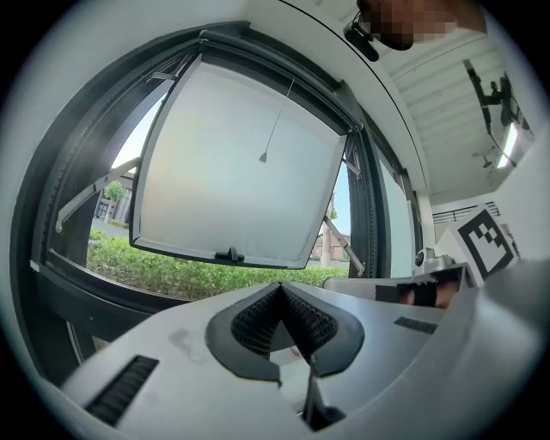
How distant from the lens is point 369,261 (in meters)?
0.40

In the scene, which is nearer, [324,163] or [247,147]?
[247,147]

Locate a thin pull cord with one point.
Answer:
(277,119)

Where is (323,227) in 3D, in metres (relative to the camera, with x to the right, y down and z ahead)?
(0.230, 0.044, 0.649)

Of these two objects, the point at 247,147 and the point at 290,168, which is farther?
the point at 290,168

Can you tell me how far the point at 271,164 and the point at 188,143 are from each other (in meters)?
0.33

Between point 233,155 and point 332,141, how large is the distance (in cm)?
52.3

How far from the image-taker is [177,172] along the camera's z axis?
0.37 metres

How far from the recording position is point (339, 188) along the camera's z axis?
24.52 inches

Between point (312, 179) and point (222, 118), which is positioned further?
point (312, 179)

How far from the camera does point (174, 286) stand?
2.782 feet

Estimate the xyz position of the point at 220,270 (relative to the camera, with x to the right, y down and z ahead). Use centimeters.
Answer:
(-50.1, 44.4, 102.0)

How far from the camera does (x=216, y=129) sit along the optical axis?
397mm

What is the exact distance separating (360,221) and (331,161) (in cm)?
35.5

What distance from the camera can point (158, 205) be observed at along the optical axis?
0.36 m

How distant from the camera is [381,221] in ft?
1.36

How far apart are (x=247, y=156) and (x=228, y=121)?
0.521 ft

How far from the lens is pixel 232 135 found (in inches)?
16.75
